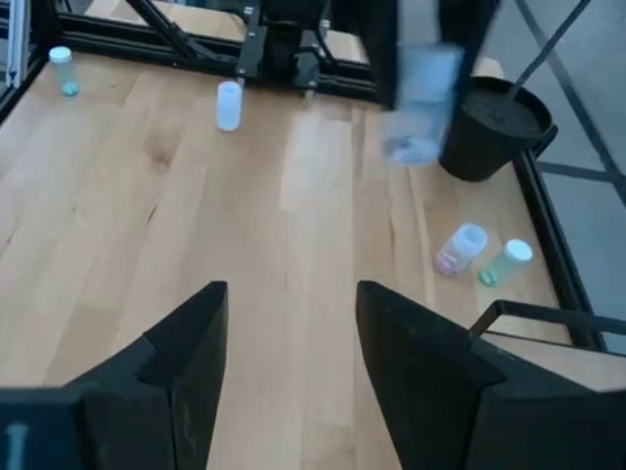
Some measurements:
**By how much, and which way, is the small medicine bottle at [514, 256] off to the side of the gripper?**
10.3 inches to the right

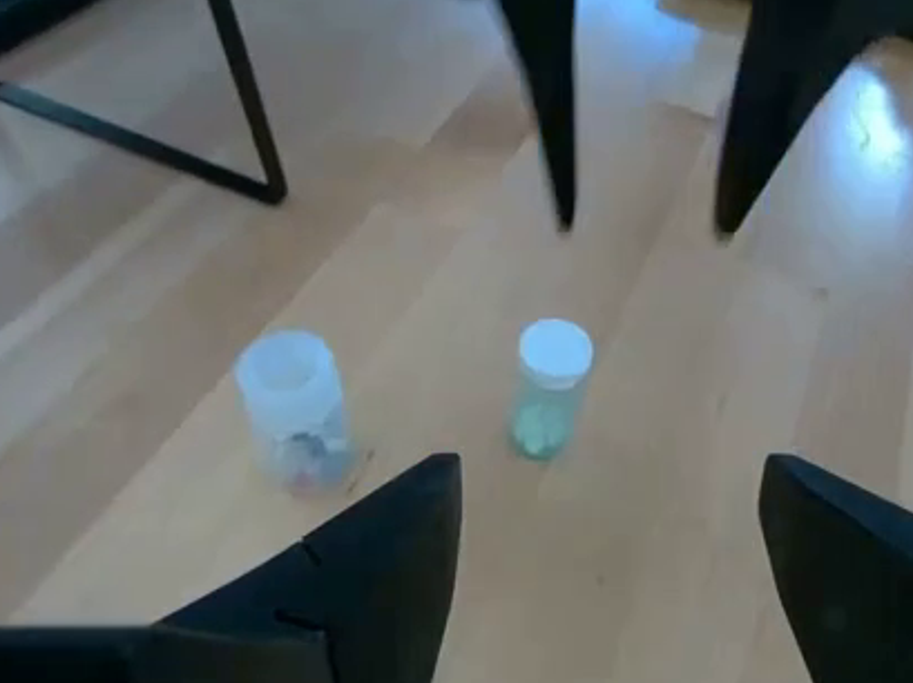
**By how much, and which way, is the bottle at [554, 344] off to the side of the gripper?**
0.3 inches to the left

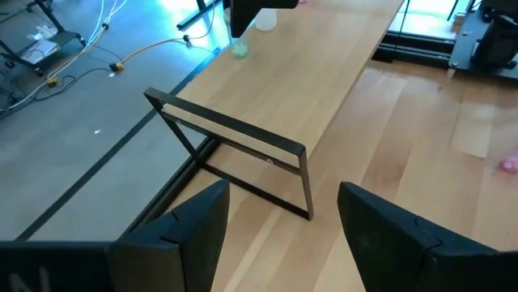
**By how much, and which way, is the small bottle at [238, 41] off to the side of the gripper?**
1.7 inches to the left

